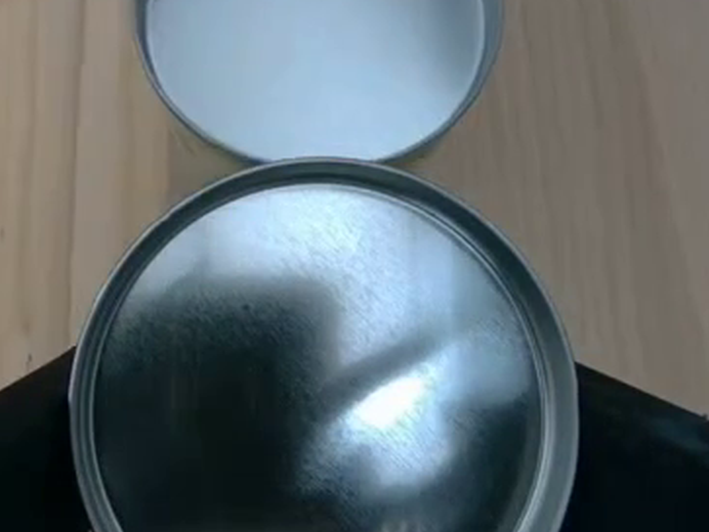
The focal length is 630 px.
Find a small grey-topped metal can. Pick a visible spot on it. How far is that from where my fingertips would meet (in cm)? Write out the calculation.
Where the fingertips would meet: at (326, 376), depth ≈ 11.0 cm
Small grey-topped metal can: at (323, 396), depth ≈ 8.7 cm
Forward = object depth - fingertip depth = 8.7 - 11.0 = -2.3 cm
Right of the fingertips ≈ -0.3 cm
Down from the fingertips ≈ -0.1 cm
Straight-line distance = sqrt(forward^2 + right^2 + down^2) = sqrt((-2.3)^2 + (-0.3)^2 + (-0.1)^2) = 2.3 cm
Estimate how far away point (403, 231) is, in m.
0.09
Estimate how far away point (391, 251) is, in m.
0.09
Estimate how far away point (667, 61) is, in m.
0.21
